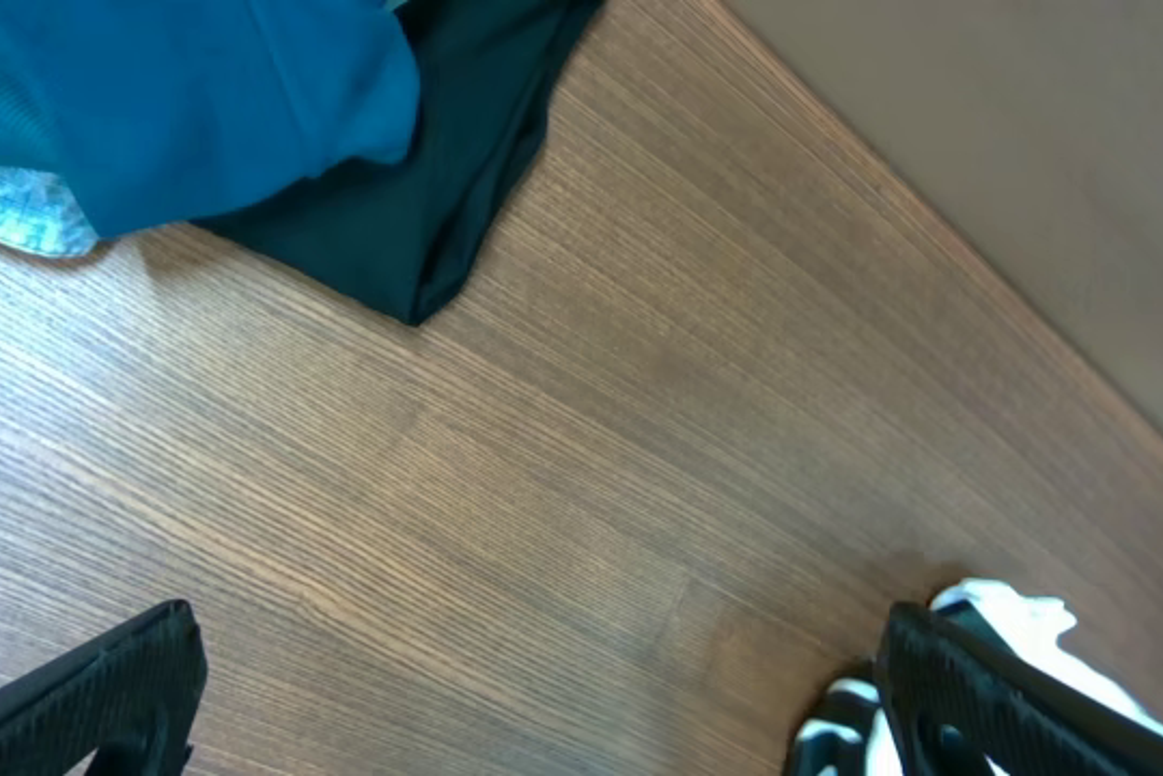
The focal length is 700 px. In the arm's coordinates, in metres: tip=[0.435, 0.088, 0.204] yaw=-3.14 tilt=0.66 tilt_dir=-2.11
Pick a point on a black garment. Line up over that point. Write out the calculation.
Black garment: at (380, 227)
Going straight down, the gripper lands at: (350, 514)
Offset right in the image ≈ 0.002 m
Offset up in the image ≈ 0.113 m
Image right, in the arm's axes = (cos(yaw), sin(yaw)) = (cos(-3.14), sin(-3.14)) = (-1.000, -0.002)
Image up, in the arm's axes = (-sin(yaw), cos(yaw)) = (0.002, -1.000)
Move = offset right * image right + offset up * image up = 0.002 * (-1.000, -0.002) + 0.113 * (0.002, -1.000) = (-0.002, -0.113) m
New position = tip + move = (0.435, 0.088) + (-0.002, -0.113) = (0.433, -0.025) m
Distance to move = sqrt((-0.002)^2 + (-0.113)^2) = 0.113 m
Lined up before moving (within 0.02 m)? 0.113 >= 0.02, so no
